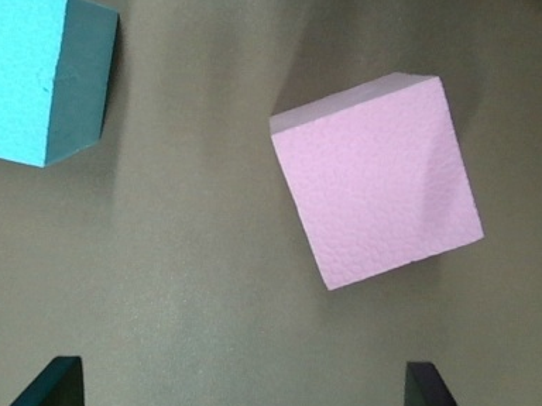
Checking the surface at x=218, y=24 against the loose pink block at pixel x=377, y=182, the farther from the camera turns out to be the surface at x=218, y=24.
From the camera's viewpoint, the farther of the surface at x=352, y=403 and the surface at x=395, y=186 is the surface at x=352, y=403.
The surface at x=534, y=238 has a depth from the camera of ten inches.
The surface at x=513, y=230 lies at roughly ten inches from the camera.
